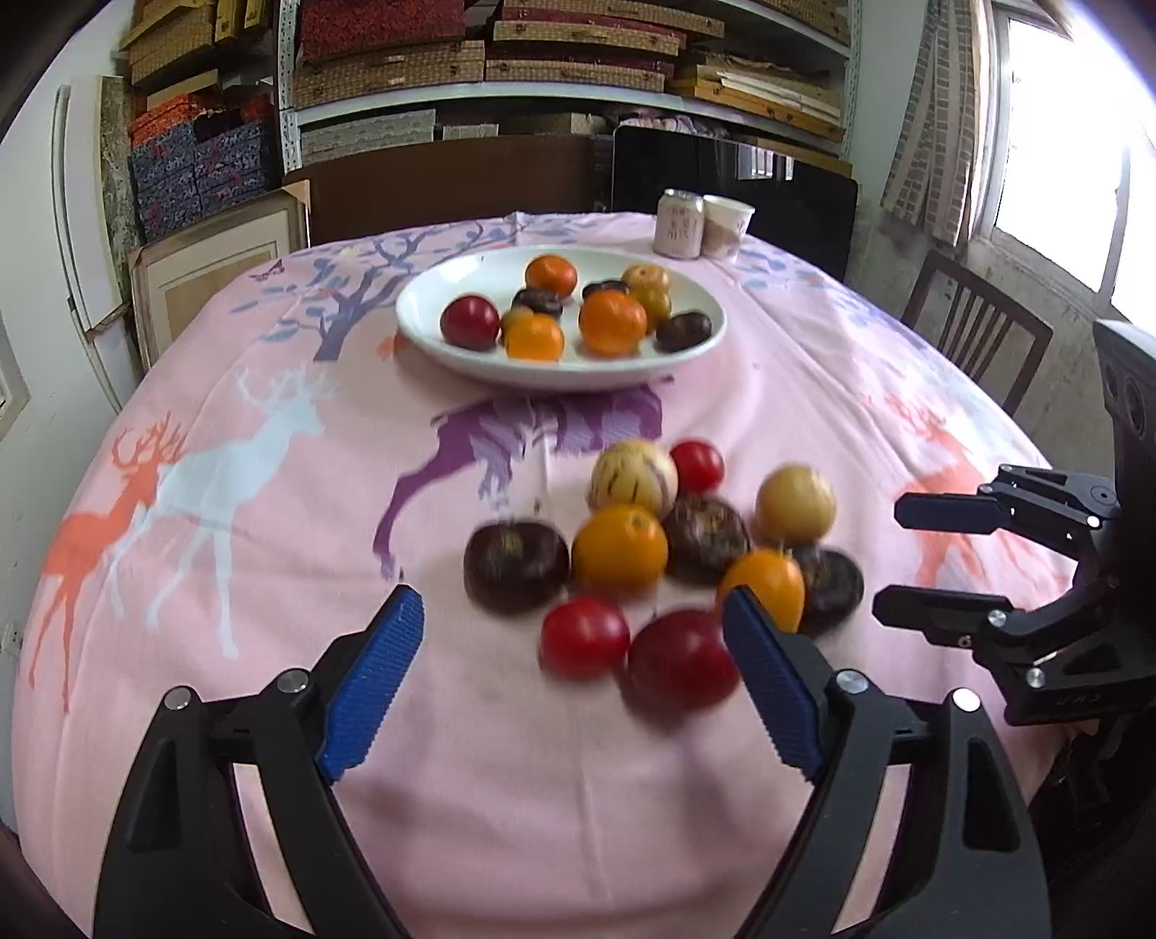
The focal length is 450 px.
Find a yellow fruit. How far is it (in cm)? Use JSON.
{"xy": [632, 471], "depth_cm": 19.2}
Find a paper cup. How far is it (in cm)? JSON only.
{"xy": [728, 217], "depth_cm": 48.9}
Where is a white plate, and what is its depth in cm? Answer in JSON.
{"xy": [495, 275], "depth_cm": 39.0}
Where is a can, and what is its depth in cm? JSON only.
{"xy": [680, 219], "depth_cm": 49.2}
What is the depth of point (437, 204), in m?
1.024
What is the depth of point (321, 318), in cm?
36.3
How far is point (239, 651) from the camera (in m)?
0.136
